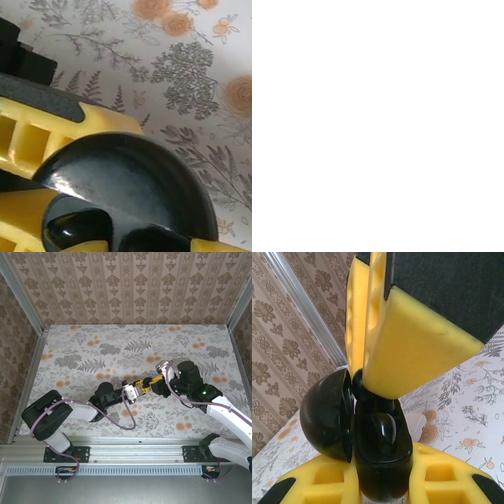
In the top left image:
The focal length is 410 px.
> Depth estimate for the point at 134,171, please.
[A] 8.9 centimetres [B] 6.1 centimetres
[A]
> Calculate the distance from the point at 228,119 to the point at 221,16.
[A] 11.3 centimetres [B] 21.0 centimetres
[A]
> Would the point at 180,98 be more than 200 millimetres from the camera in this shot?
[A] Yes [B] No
[A]
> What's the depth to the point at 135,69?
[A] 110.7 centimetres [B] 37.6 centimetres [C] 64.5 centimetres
[B]
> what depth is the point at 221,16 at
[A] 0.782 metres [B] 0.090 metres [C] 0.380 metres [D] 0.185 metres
[C]
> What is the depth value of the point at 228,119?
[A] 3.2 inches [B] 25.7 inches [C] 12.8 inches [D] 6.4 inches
[C]
